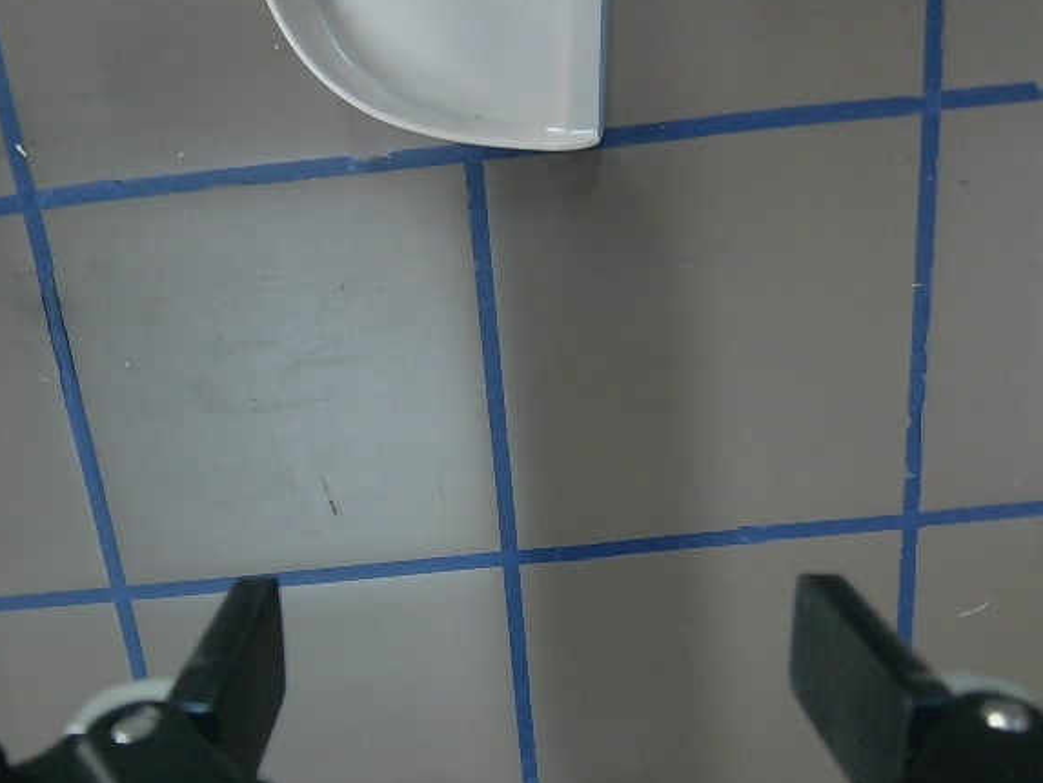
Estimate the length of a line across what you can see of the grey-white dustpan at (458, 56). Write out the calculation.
Actual span ≈ 15.2 cm
Opposite edges: (299, 56), (605, 56)
Apparent span = 605 - 299 = 306 px
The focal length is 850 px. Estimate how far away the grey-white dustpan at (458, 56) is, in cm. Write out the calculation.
Depth = focal length × actual span / apparent span = 850 × 15.2 / 306 = 42.2 cm
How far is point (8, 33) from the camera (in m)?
0.427
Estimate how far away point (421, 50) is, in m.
0.427
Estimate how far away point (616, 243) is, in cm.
45.7
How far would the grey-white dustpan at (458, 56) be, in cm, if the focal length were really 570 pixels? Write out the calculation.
Depth = focal length × actual span / apparent span = 570 × 15.2 / 306 = 28.3 cm
